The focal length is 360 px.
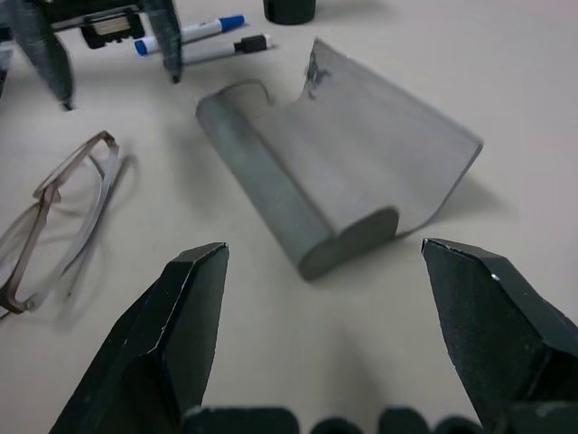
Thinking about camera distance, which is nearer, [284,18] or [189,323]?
[189,323]

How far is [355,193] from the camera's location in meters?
0.206

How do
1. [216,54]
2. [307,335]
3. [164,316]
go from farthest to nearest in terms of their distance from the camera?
[216,54]
[307,335]
[164,316]

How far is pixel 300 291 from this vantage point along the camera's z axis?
16.8cm

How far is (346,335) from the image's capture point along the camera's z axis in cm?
15.1

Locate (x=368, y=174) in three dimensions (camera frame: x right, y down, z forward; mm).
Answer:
(50, -25, 212)

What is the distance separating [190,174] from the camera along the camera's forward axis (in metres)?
0.227

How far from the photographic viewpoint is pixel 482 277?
0.073 meters

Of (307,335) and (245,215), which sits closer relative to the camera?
(307,335)

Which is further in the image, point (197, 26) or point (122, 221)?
point (197, 26)

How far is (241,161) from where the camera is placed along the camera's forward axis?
0.197 m

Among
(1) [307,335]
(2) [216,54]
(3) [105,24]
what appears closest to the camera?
(1) [307,335]

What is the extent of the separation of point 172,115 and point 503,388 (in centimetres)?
26.2

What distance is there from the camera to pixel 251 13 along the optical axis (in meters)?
0.400

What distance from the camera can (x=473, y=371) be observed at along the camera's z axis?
0.076 meters

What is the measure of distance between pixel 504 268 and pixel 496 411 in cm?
2.8

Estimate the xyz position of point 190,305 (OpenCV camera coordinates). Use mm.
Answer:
(-19, 17, 70)

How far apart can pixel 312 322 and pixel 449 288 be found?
0.081 meters

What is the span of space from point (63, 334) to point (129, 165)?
4.49 inches

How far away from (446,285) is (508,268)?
0.69 inches

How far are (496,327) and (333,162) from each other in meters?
0.168

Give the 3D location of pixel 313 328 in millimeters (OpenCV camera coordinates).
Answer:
(13, 48, 154)

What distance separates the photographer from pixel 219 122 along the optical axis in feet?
0.702
